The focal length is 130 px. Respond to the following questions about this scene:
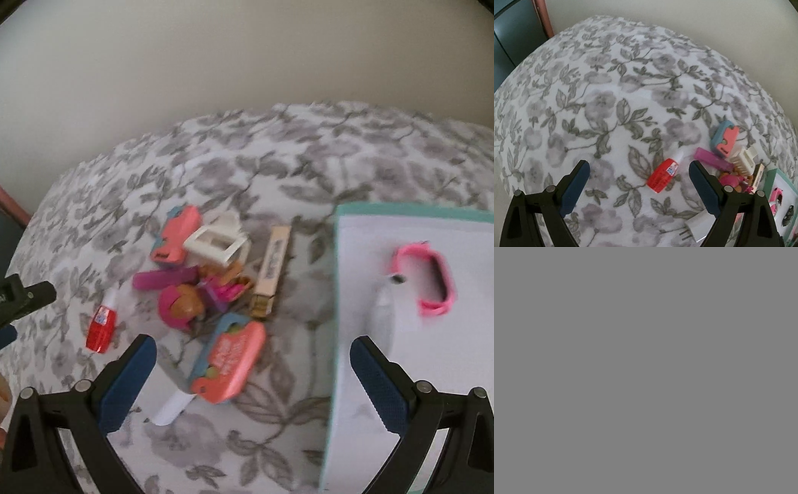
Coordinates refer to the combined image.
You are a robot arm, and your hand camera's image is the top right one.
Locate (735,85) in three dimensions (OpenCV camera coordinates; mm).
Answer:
(245, -105, 286)

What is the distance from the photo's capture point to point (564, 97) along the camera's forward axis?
240 mm

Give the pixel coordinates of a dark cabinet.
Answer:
(494,43)

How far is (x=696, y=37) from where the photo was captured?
1.240 ft

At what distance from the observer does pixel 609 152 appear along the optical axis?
199 mm

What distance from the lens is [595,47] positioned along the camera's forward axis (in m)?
0.32

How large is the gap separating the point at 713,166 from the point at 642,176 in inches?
4.77

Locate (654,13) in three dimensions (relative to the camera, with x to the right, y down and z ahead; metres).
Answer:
(0.040, -0.437, 0.385)

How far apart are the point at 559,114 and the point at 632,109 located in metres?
0.15

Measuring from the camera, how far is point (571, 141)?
201 mm

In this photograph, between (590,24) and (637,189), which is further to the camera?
(590,24)

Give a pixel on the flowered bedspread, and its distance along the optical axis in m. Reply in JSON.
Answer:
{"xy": [605, 107], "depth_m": 0.232}

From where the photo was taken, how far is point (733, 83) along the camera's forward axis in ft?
0.94

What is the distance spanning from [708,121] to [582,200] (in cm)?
26.3

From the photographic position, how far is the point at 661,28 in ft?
1.27

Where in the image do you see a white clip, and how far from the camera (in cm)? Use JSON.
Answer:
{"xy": [744, 158], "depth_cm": 17.5}

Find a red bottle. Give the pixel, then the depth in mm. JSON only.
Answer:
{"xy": [664, 175], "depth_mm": 170}

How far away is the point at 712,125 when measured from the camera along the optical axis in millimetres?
230

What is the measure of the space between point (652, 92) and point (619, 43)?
0.21 meters

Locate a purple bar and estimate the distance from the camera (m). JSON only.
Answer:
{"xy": [713, 160], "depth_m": 0.193}

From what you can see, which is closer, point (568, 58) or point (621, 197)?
point (621, 197)

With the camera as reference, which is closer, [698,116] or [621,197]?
[621,197]
